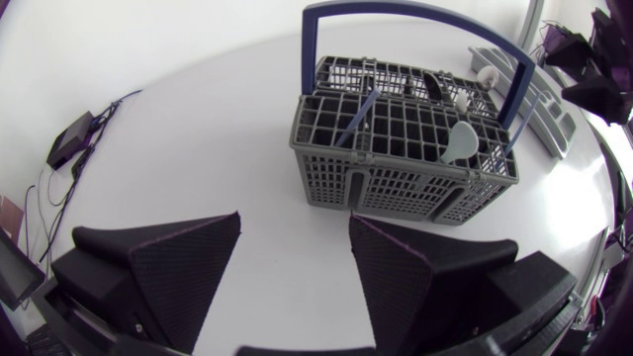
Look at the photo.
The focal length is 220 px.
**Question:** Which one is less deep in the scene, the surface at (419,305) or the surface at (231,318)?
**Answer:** Of the surface at (419,305) and the surface at (231,318), the shallower in depth is the surface at (419,305).

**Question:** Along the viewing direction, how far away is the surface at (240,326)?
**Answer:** Seen from the camera, the surface at (240,326) lies at a depth of 0.194 metres.

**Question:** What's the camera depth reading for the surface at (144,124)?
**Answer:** Relative to the camera, the surface at (144,124) sits at a depth of 0.415 metres.

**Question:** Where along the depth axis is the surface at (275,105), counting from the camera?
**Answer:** From where the picture was taken, the surface at (275,105) is about 0.391 metres away.

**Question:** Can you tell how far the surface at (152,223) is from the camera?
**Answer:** The depth of the surface at (152,223) is 0.274 metres.

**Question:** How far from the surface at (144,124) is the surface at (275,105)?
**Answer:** The actual distance between the surface at (275,105) and the surface at (144,124) is close to 0.319 metres.

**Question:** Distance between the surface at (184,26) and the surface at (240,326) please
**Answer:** The estimated distance from the surface at (240,326) to the surface at (184,26) is 0.644 metres.

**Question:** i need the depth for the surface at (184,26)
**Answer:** Relative to the camera, the surface at (184,26) sits at a depth of 0.444 metres.

